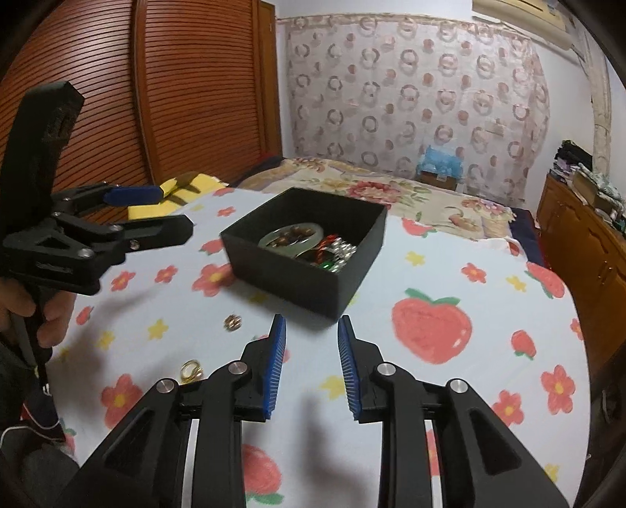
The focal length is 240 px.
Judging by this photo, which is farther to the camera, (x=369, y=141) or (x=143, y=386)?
(x=369, y=141)

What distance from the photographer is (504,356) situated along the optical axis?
15.1 centimetres

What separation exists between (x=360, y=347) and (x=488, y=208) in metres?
1.313

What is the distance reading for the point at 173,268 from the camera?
0.902ft

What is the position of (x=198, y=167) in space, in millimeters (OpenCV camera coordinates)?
(-509, -435, 935)

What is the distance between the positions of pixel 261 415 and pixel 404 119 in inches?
83.47

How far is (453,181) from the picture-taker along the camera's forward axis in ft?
5.027

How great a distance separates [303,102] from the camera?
188.8cm

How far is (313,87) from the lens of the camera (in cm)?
174.9

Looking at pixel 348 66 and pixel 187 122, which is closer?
pixel 187 122

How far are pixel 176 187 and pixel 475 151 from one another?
2020 mm

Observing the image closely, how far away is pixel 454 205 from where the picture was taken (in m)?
1.014

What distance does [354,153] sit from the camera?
6.536 ft

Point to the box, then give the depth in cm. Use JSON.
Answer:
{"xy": [305, 250], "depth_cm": 23.4}

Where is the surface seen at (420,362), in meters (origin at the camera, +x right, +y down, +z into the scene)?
(0.086, 0.078, 0.165)

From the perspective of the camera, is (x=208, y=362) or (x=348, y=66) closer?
(x=208, y=362)

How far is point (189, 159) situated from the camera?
2.888 feet

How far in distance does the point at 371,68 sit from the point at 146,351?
2.200 meters
